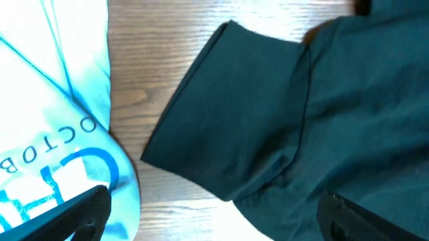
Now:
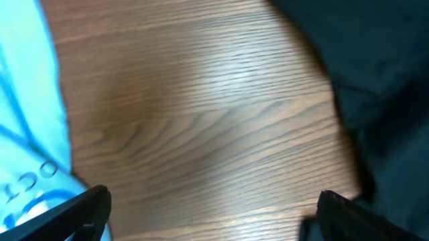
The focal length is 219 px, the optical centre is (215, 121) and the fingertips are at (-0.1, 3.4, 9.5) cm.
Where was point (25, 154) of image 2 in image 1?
[66, 106]
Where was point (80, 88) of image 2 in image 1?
[127, 43]
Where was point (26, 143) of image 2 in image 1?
[68, 95]
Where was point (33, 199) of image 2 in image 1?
[70, 153]
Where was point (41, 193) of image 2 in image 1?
[78, 149]
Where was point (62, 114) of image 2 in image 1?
[107, 67]
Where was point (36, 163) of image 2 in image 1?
[76, 117]
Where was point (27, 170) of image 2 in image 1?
[67, 124]
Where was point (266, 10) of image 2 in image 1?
out of view
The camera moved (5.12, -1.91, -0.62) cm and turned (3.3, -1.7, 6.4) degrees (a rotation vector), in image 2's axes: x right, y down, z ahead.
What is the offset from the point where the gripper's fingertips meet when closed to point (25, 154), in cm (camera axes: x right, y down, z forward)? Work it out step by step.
In image 1: (66, 106)
Lens distortion: small
Without the rotation = (66, 106) rotated by (-3.3, 1.7, -6.4) degrees = (75, 135)
Shift in x = 75 - 25 = 50 px
Pixels from centre = 75 - 215 = -140 px
Depth = (focal length * move right - pixels from centre * move ahead) / shift = (219 * 5.12 - (-140) * (-0.62)) / 50 = (1121.28 - 86.8) / 50 = 1034.48 / 50 = 20.7 cm
Right of the camera: about -18.3 cm
Down from the camera: about 3.3 cm
From the fingertips = (right, down, depth) - fingertips = (-18.3, 3.3, 20.7) - (-0.1, 3.4, 9.5) = (-18.2, -0.1, 11.2) cm
Between the fingers? no
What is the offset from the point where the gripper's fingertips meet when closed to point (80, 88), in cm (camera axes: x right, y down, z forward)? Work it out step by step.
In image 1: (127, 43)
Lens distortion: small
Without the rotation = (127, 43) rotated by (-3.3, 1.7, -6.4) degrees = (129, 67)
Shift in x = 129 - 80 = 49 px
Pixels from centre = 129 - 215 = -86 px
Depth = (focal length * move right - pixels from centre * move ahead) / shift = (219 * 5.12 - (-86) * (-0.62)) / 49 = (1121.28 - 53.32) / 49 = 1067.96 / 49 = 21.8 cm
Right of the camera: about -13.6 cm
Down from the camera: about -3.3 cm
From the fingertips = (right, down, depth) - fingertips = (-13.6, -3.3, 21.8) - (-0.1, 3.4, 9.5) = (-13.5, -6.7, 12.3) cm
Between the fingers? no
